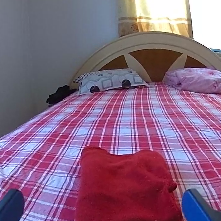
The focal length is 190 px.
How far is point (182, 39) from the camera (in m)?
1.630
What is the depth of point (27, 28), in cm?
188.0
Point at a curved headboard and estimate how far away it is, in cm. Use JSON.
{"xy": [153, 48], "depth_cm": 175.1}
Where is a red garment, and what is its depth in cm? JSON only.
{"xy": [125, 191], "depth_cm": 34.1}
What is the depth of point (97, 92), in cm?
149.0
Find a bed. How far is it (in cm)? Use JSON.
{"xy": [215, 141], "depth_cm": 58.7}
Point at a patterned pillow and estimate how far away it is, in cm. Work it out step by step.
Pixel: (110, 79)
Edge pixels: (79, 84), (140, 76)
Size in pixels = √((140 - 79)² + (84 - 76)²) = 62 px
Real size ≈ 52.8 cm
Distance from the camera = focal length · real size / size in pixels = 190 · 52.8 / 62 = 161.8 cm
